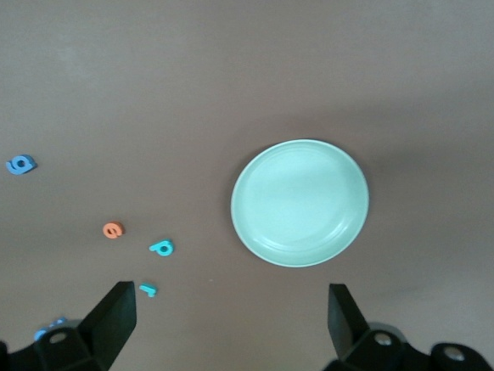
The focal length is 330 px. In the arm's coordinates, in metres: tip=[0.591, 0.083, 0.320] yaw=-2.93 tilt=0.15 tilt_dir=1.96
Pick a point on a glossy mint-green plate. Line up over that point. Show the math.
Glossy mint-green plate: pixel (300, 199)
Going straight down, the gripper lands at: (240, 155)
Error right in the picture ≈ 0.088 m
Error up in the picture ≈ -0.069 m
Picture right, in the arm's axes = (cos(yaw), sin(yaw)) = (cos(-2.93), sin(-2.93)) = (-0.978, -0.210)
Picture up, in the arm's axes = (-sin(yaw), cos(yaw)) = (0.210, -0.978)
Move = error right * picture right + error up * picture up = 0.088 * (-0.978, -0.210) + (-0.069) * (0.210, -0.978) = (-0.101, 0.049) m
Target = tip + move = (0.591, 0.083) + (-0.101, 0.049) = (0.490, 0.132) m
Length of the move = sqrt((-0.101)^2 + 0.049^2) = 0.112 m
Already lined up (within 0.02 m)? 0.112 >= 0.02, so no
